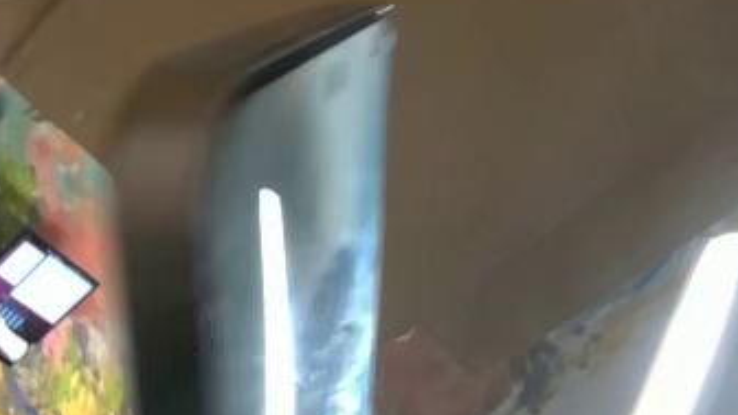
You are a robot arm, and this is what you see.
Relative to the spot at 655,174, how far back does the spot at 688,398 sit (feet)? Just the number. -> 4.9
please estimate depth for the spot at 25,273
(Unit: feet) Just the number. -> 7.6
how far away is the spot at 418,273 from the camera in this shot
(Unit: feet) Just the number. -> 3.3
